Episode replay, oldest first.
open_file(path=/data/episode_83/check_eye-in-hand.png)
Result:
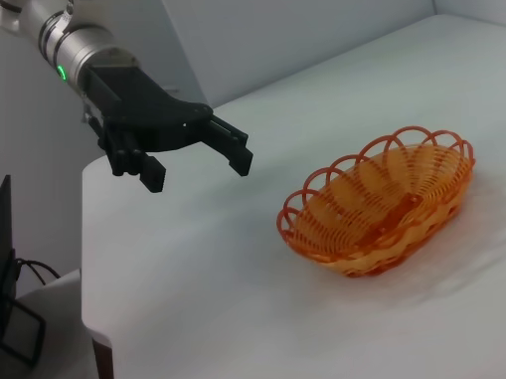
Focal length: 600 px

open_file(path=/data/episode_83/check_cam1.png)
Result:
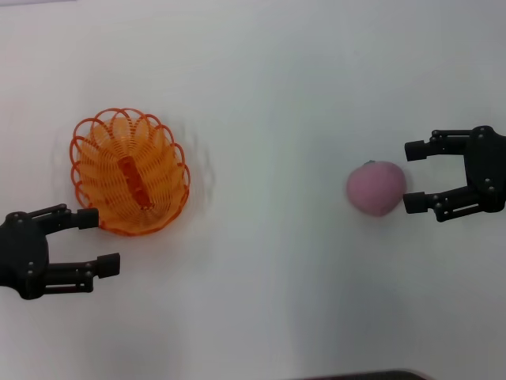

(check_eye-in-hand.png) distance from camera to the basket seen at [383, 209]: 51.4 centimetres
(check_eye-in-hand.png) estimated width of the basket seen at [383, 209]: 16.1 centimetres
